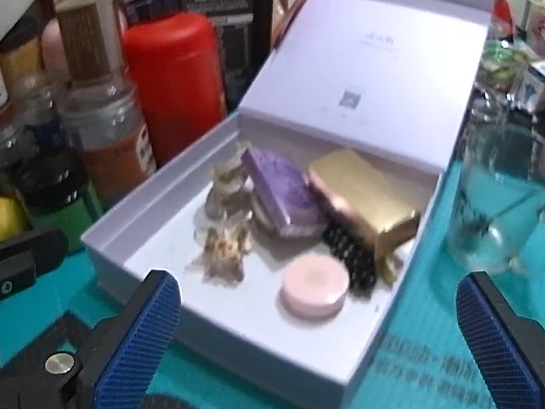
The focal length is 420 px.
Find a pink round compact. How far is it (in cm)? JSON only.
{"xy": [313, 283], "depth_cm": 30.7}
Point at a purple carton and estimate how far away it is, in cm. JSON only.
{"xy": [283, 193], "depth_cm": 35.2}
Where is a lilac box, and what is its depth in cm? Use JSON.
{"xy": [374, 66], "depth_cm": 43.5}
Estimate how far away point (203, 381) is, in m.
0.26
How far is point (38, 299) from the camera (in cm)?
29.2
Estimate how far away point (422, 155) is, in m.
0.38
